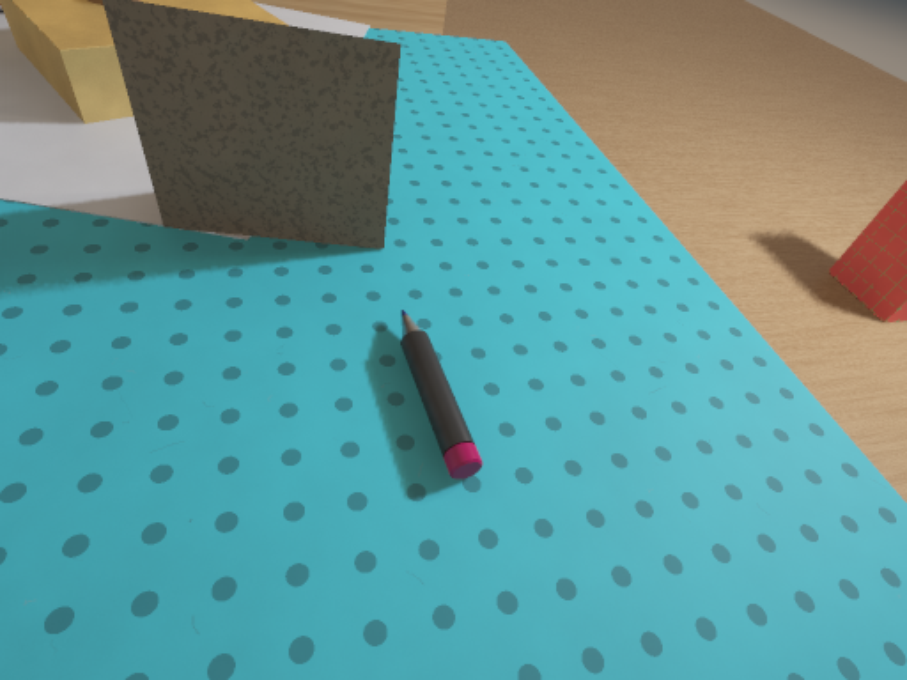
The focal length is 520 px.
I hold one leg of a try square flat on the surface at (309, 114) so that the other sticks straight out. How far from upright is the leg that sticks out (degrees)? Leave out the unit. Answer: 90
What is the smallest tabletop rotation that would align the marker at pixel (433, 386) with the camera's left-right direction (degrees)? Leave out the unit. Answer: 70
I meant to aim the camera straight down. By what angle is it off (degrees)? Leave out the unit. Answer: 45
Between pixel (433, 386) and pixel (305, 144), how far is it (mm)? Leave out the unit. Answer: 149
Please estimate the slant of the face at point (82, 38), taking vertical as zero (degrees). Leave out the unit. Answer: 90
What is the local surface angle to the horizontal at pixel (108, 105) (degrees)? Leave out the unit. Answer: 90
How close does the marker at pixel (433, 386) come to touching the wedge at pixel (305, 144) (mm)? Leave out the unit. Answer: 63
